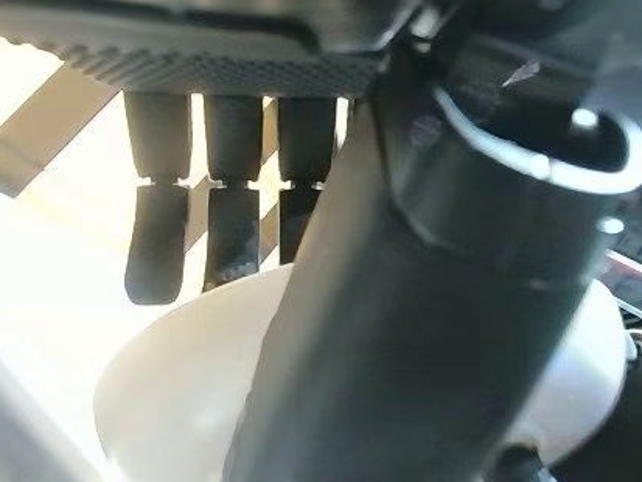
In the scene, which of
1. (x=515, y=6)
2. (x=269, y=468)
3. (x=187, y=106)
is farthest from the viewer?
(x=187, y=106)

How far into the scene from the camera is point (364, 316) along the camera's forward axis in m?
0.064

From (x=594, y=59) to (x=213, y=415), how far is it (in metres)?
0.110

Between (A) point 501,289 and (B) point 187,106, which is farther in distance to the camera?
(B) point 187,106

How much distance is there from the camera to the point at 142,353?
129 millimetres

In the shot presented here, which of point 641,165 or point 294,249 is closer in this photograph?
point 641,165

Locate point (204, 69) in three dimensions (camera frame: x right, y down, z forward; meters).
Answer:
(-0.018, -0.026, 0.070)

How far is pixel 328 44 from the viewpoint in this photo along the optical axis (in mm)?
58

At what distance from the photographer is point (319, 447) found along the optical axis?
7.6cm

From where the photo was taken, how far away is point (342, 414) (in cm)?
7.2

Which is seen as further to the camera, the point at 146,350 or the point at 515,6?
the point at 146,350

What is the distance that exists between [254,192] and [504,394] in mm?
103

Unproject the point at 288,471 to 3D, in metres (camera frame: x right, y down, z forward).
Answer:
(-0.006, 0.039, 0.080)

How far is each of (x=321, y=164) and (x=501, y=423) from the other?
8.8 centimetres

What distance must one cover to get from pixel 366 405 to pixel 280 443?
0.019 meters

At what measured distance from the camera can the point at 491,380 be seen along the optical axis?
6.6 cm

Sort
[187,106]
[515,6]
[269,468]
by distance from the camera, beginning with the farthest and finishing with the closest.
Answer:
1. [187,106]
2. [269,468]
3. [515,6]

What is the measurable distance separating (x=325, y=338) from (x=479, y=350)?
2.1 cm

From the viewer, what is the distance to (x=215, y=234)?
0.470 feet

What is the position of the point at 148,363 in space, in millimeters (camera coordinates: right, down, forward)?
(-47, 33, 128)

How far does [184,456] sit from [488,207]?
11.1 centimetres

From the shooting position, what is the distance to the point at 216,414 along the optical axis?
0.394ft

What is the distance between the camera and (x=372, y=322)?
0.210ft
